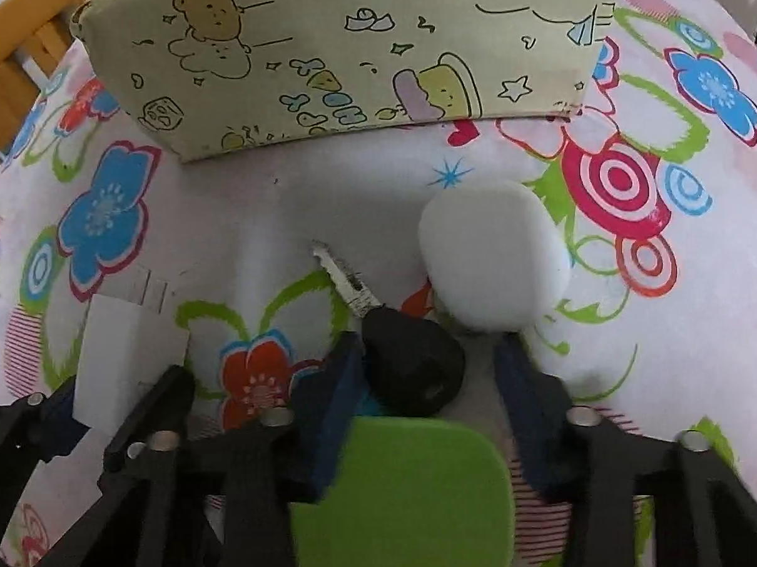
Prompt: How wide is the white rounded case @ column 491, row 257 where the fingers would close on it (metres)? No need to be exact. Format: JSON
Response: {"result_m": 0.05}

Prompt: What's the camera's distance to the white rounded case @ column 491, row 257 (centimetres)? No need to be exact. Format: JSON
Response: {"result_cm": 12}

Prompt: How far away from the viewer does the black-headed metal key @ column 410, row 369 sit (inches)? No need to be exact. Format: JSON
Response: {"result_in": 4}

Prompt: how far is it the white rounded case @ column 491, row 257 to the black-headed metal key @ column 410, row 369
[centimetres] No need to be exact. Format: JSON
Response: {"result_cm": 4}

